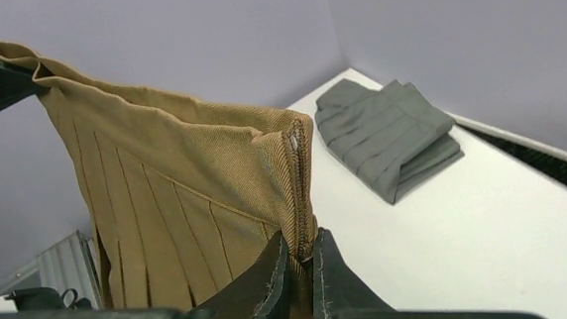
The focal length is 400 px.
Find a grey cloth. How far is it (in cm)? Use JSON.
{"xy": [387, 133], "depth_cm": 76.4}
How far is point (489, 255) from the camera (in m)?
0.598
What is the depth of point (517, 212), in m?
0.637
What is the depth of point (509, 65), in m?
0.662
